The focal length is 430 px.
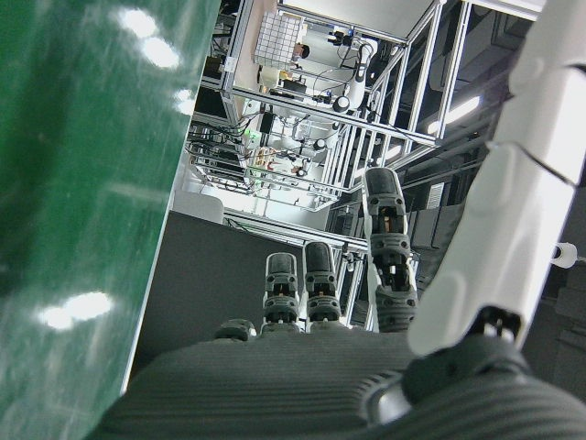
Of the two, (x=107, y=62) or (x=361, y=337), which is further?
(x=107, y=62)

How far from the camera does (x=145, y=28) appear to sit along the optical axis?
150mm

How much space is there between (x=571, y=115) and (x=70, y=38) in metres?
0.11

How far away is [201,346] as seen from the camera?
92 mm

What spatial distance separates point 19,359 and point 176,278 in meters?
0.45

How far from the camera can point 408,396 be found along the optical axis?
7.5cm

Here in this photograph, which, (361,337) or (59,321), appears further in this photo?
(59,321)

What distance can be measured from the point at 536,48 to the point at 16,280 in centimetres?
12.4

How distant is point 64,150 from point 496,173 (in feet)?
0.34

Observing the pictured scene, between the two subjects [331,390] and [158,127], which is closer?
[331,390]

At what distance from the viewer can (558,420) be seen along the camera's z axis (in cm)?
5.7

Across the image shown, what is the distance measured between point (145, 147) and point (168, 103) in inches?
1.40

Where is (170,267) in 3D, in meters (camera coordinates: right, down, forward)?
(-0.161, 0.057, 0.555)

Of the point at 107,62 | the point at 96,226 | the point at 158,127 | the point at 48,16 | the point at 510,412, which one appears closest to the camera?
the point at 510,412

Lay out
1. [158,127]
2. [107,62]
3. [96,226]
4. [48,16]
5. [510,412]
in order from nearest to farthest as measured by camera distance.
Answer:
1. [510,412]
2. [48,16]
3. [107,62]
4. [96,226]
5. [158,127]

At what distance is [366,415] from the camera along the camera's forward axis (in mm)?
71

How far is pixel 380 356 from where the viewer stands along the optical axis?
8.8cm

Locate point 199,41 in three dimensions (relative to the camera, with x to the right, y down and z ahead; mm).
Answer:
(-54, -104, 242)

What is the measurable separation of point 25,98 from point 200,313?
0.50 m

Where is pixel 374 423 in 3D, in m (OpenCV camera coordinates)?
(0.013, 0.033, 0.070)

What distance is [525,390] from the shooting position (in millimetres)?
60

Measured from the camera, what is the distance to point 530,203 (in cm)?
7.0

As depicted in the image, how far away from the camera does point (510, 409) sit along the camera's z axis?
0.192ft
